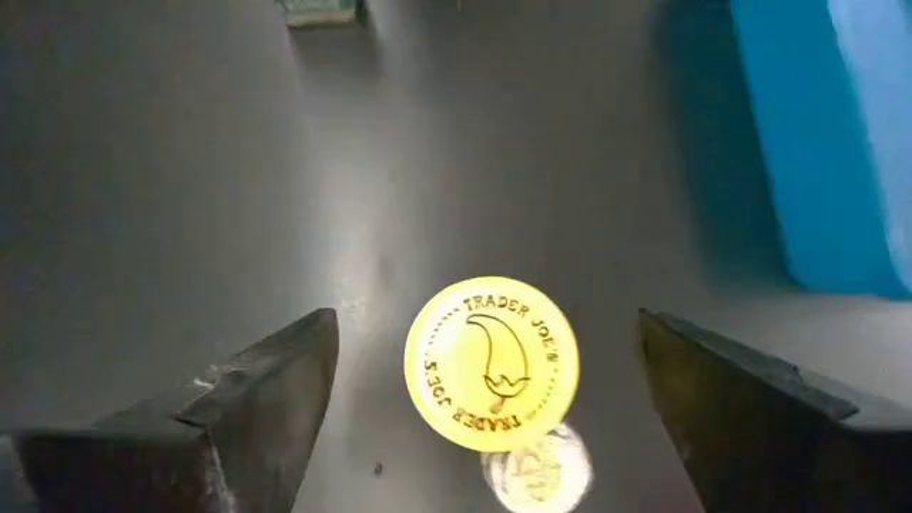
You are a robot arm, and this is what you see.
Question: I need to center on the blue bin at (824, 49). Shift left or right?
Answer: Horizontally, the blue bin at (824, 49) is offset from the gripper to the right.

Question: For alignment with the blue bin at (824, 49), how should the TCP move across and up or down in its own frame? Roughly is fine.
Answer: To center the blue bin at (824, 49) on the tool axis, the gripper moves 15 centimeters right and 7 centimeters up.

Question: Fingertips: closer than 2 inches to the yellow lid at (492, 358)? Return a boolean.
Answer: True

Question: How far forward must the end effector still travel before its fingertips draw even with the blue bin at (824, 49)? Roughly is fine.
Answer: The along-axis distance from the fingertips to the blue bin at (824, 49) works out to 12 centimeters.

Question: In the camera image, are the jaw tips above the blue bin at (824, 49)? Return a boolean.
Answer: False.

